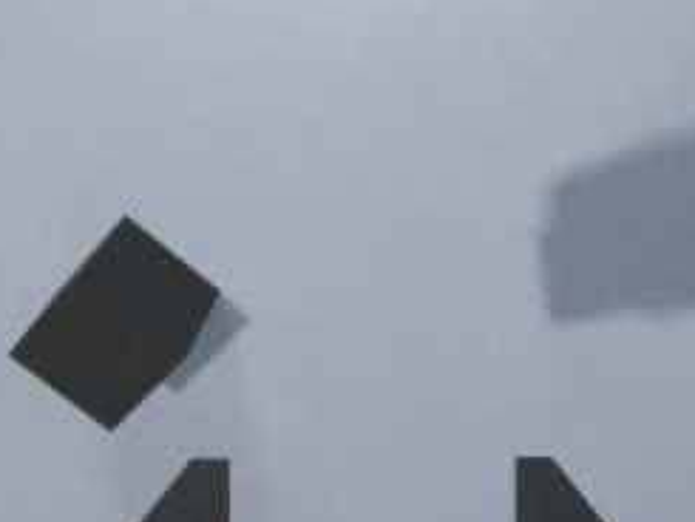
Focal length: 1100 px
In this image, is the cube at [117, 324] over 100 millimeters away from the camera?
Yes.
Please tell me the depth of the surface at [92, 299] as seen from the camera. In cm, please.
27.9 centimeters.
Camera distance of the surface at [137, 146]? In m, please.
0.295 meters.
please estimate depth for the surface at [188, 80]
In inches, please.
11.2 inches.
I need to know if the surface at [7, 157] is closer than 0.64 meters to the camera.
Yes.
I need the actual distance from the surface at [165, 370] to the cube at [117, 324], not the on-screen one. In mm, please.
17 millimeters.
